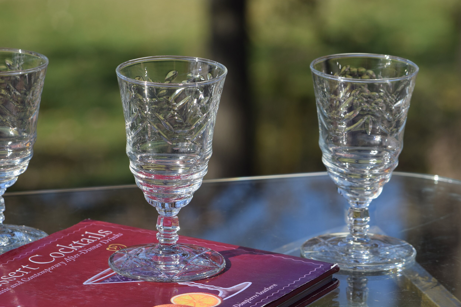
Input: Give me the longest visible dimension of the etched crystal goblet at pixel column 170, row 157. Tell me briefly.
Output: Looks like 13.6cm.
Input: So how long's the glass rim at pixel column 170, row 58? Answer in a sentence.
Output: I'd say 6.8cm.
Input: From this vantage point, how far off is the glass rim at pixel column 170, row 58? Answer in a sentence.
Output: The glass rim at pixel column 170, row 58 sits about 66.2cm away.
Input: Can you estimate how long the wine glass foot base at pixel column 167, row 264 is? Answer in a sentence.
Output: I'd put the wine glass foot base at pixel column 167, row 264 at 7.2cm.
